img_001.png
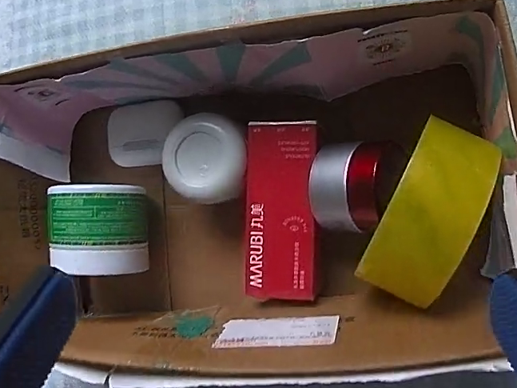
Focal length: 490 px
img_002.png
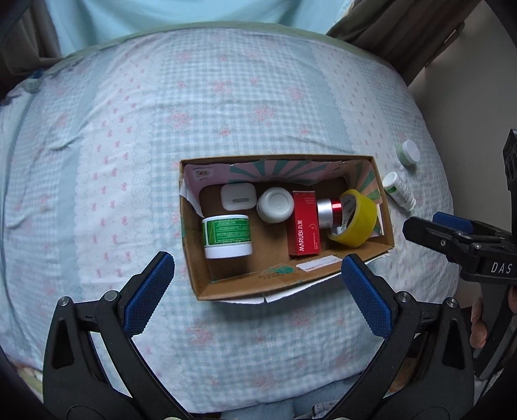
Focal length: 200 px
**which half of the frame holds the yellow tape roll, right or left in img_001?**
Right

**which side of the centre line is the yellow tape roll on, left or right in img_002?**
Right

